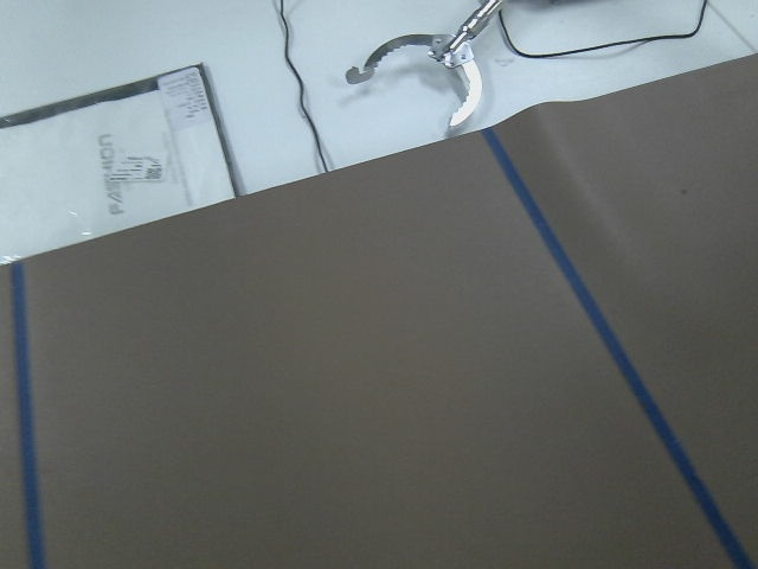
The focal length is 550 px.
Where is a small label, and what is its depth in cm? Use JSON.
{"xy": [182, 89], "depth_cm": 66.2}
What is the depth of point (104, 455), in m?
0.365
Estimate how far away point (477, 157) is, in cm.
46.5
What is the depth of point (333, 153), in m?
0.610
